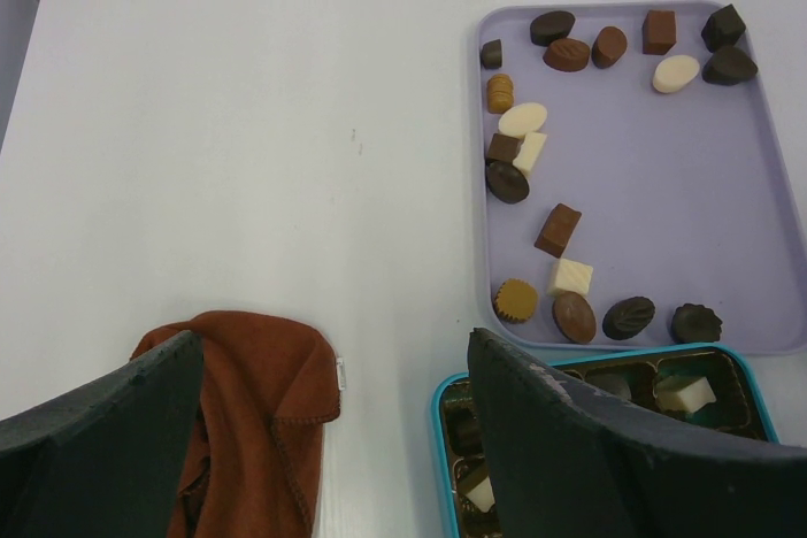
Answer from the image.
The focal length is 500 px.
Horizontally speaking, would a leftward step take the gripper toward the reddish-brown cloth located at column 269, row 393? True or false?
true
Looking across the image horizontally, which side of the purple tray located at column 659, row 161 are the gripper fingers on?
left
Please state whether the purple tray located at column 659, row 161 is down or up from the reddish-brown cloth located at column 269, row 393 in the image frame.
up
